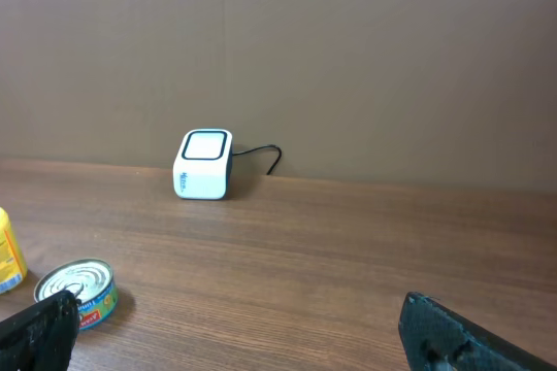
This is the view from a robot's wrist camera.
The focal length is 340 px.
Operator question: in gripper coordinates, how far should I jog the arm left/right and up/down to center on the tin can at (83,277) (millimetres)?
Left: 163 millimeters; down: 160 millimeters
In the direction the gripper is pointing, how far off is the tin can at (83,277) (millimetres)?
201 millimeters
